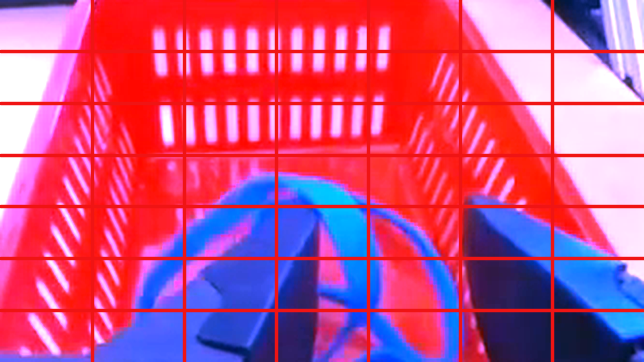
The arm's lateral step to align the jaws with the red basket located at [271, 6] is 30 mm to the left.
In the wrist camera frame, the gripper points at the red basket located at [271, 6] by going up.
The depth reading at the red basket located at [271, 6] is 191 mm.
